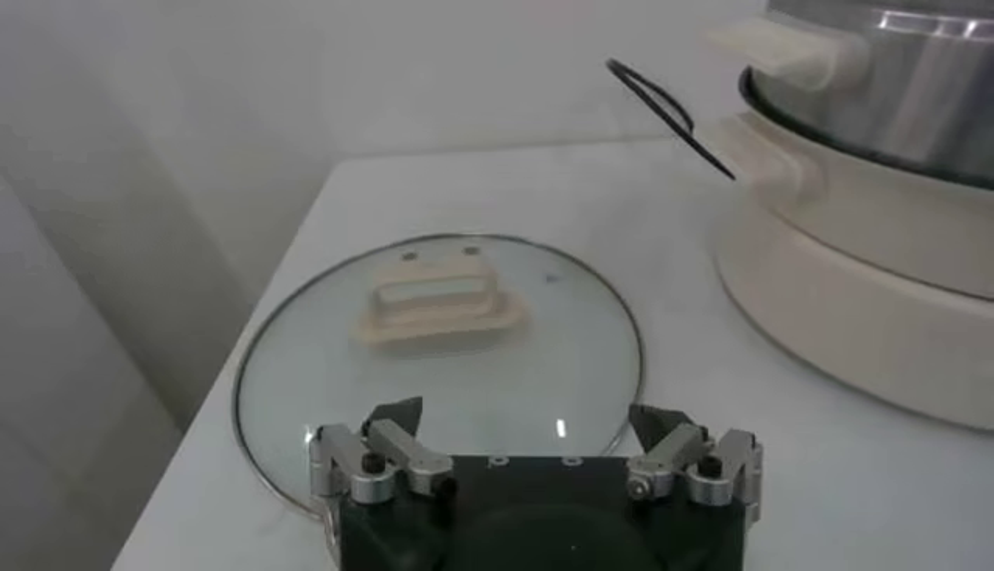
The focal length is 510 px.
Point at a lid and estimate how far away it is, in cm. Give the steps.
Location: (482, 323)
Endpoints: (234, 398), (634, 322)
Size in the image = √((634 − 234)² + (398 − 322)²) = 407 px
True size ≈ 28.4 cm
Depth = focal length × true size ÷ size in the image = 510 × 28.4 ÷ 407 = 35.6 cm
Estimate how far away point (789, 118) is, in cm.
29.8
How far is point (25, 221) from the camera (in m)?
0.523
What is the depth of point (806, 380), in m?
0.334
